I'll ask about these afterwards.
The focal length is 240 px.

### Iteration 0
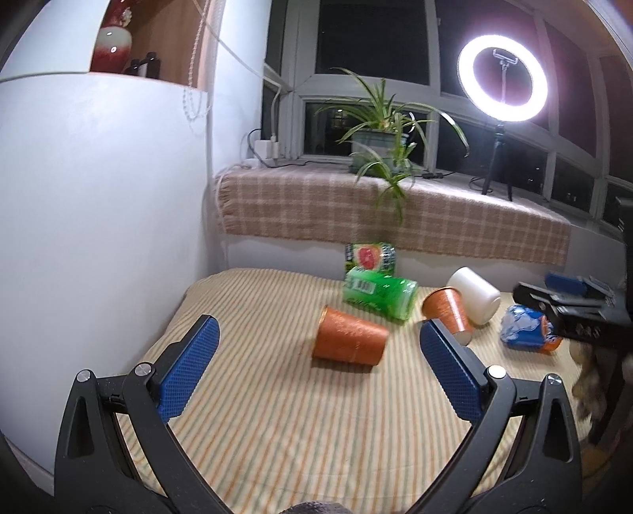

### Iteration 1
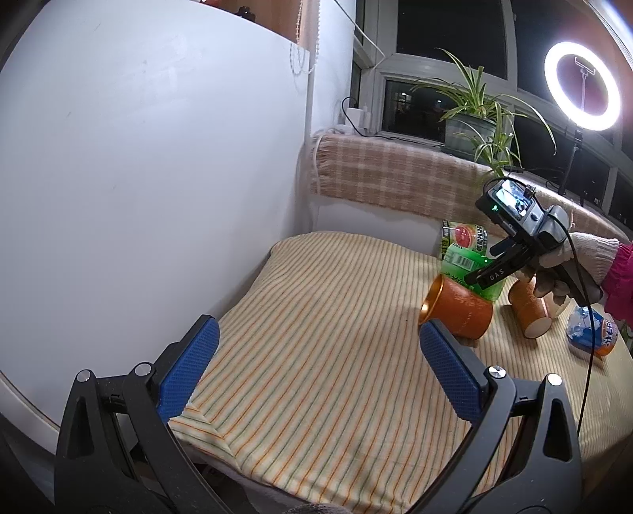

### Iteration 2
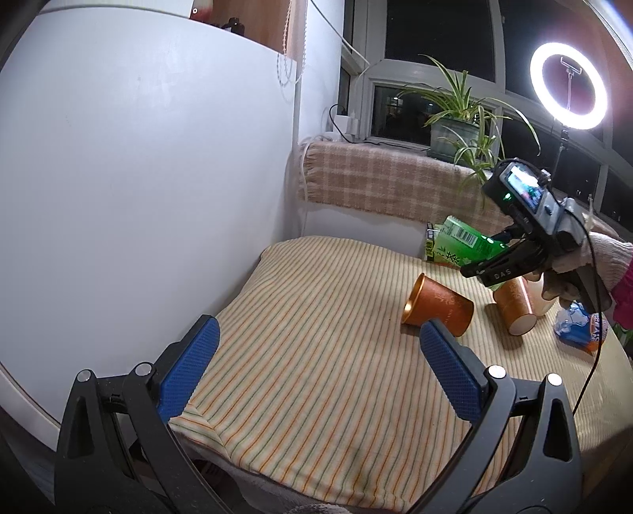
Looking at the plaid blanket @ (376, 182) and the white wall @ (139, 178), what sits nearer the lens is the white wall.
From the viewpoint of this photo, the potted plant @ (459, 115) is 45.4 cm away.
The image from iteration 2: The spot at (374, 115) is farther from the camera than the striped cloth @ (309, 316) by 78.6 cm.
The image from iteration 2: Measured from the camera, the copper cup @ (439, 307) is 26.3 cm away.
